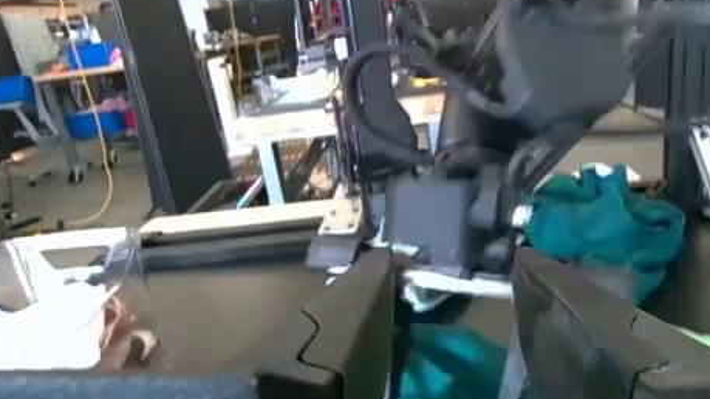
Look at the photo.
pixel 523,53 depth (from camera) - 21.2 centimeters
